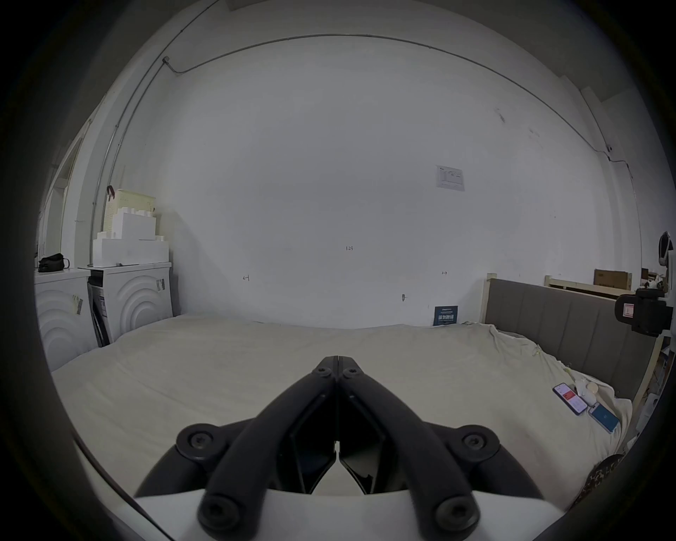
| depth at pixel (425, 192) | 112 centimeters |
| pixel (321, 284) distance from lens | 117 centimeters |
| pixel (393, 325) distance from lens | 116 centimeters |
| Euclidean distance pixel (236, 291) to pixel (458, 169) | 170 centimeters |
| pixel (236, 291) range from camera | 119 centimeters |
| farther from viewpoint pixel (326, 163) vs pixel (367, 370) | Pixel (326, 163) |
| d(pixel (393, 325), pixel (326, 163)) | 108 centimeters |
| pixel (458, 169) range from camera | 109 centimeters |
